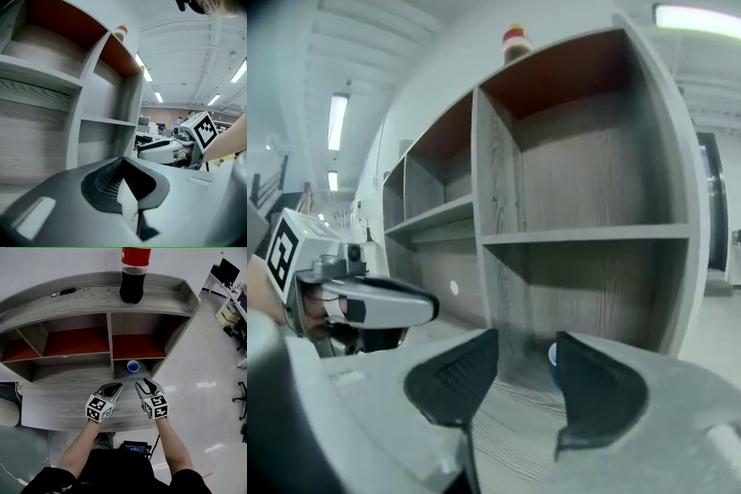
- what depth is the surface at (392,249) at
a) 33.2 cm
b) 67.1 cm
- b
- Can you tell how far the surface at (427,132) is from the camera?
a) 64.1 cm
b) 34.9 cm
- b
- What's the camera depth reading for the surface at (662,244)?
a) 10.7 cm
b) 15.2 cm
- b
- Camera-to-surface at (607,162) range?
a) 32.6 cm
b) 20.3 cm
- b
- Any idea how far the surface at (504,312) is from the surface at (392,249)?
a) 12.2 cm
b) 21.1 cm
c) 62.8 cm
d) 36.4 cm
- c
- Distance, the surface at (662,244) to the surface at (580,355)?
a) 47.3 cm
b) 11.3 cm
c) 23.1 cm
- c
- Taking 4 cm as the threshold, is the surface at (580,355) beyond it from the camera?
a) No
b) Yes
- b
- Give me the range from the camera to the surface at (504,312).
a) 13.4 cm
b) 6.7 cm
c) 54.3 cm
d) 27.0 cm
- d
